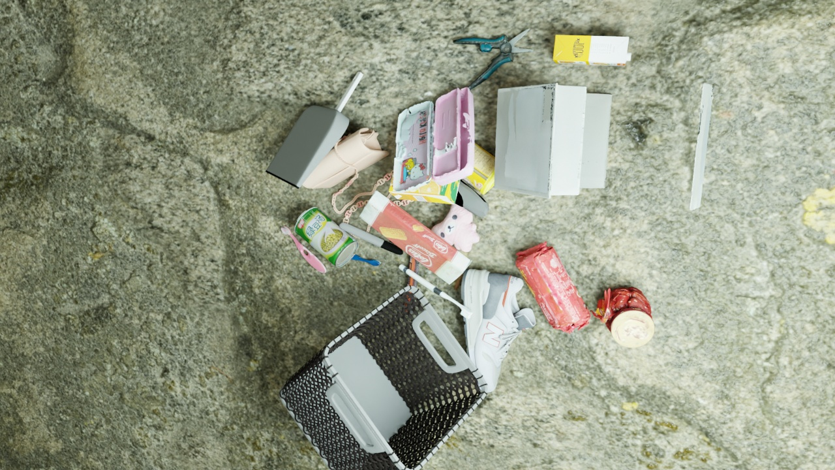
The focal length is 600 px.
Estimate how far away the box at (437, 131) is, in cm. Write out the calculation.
Edges: (447, 93), (446, 184)
Real span ≈ 16.2 cm
Span in pixels = sqrt((447 - 446)^2 + (184 - 93)^2) = 91 px
Depth = focal length * real span / span in pixels = 600 * 16.2 / 91 = 106.8 cm
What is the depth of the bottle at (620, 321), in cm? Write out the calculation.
Edges: (594, 314), (651, 314)
Real span ≈ 9.9 cm
Span in pixels = 651 - 594 = 57 px
Depth = focal length * real span / span in pixels = 600 * 9.9 / 57 = 104.2 cm
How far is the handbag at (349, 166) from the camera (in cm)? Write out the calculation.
Edges: (311, 189), (372, 129)
Real span ≈ 16.2 cm
Span in pixels = sqrt((372 - 311)^2 + (189 - 129)^2) = 86 px
Depth = focal length * real span / span in pixels = 600 * 16.2 / 86 = 113.0 cm
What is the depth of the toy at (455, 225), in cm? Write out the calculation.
Edges: (445, 217), (478, 241)
Real span ≈ 7.8 cm
Span in pixels = sqrt((478 - 445)^2 + (241 - 217)^2) = 41 px
Depth = focal length * real span / span in pixels = 600 * 7.8 / 41 = 114.1 cm
